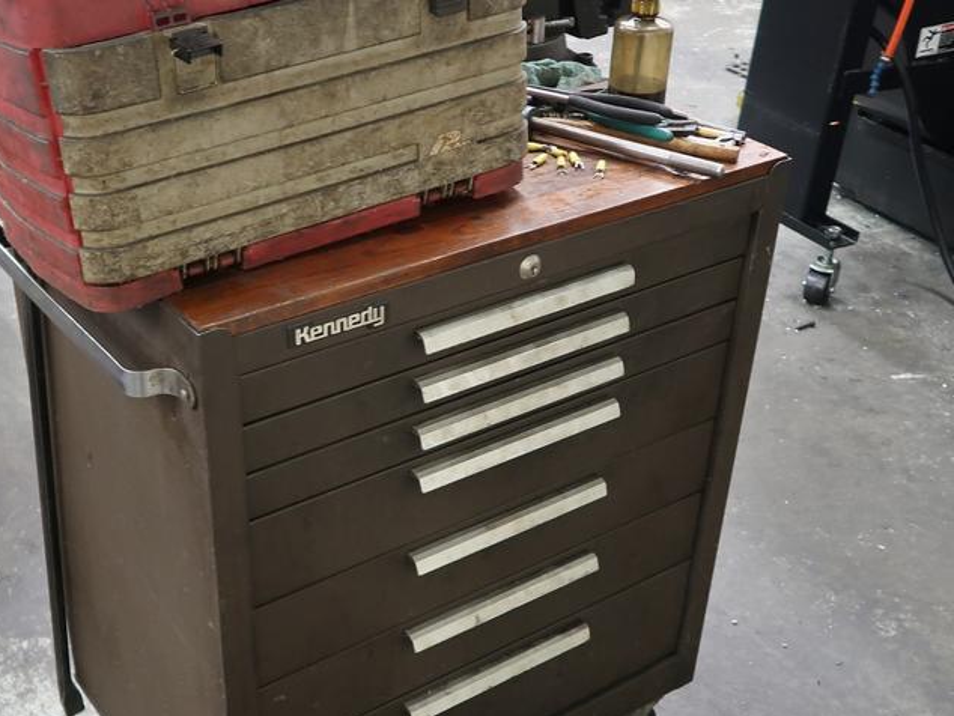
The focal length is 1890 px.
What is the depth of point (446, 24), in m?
1.814
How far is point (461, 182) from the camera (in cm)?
192.5
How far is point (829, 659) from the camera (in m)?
2.686
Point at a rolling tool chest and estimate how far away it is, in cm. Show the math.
Location: (402, 500)
Edge pixels: (71, 710), (769, 265)
Size in the image = sqrt((769 - 71)**2 + (710 - 265)**2) = 828 px
Actual size ~ 88.2 cm
Depth = focal length * actual size / size in the image = 1890 * 88.2 / 828 = 201.3 cm
